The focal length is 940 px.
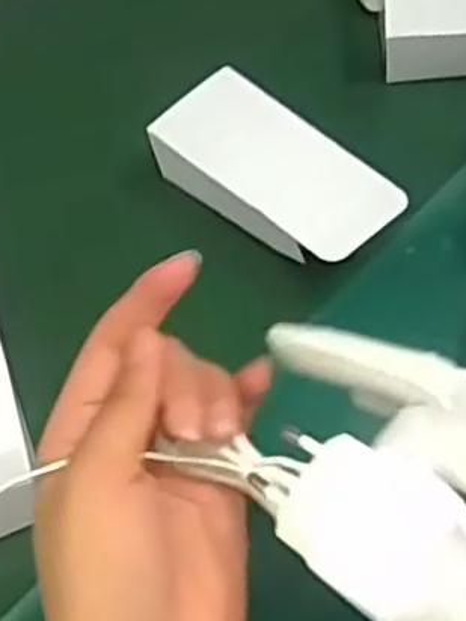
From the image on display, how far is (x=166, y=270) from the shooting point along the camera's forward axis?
1.014 feet

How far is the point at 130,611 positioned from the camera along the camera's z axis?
273 mm

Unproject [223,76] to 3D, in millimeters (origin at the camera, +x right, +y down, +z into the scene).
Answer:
(-5, -137, 540)

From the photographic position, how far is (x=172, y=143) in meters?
0.51

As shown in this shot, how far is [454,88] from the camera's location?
1.909ft

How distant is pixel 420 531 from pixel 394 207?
9.57 inches

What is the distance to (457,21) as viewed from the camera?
0.55 meters

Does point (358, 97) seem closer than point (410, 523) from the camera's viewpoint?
No

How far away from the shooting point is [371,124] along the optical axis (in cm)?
59.2

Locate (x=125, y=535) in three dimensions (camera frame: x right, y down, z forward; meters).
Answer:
(-0.030, 0.063, 0.279)

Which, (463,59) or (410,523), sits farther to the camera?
(463,59)

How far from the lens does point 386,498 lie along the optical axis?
0.890 feet

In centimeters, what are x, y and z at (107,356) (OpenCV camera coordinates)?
(-4.1, 1.4, 31.4)

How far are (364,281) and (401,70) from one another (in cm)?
14.9

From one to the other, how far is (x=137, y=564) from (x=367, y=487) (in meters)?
0.07

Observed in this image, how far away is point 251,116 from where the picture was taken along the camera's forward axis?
20.46 inches

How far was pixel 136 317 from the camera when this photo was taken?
31.2cm

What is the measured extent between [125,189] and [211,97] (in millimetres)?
85

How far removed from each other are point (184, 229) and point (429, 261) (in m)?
0.15
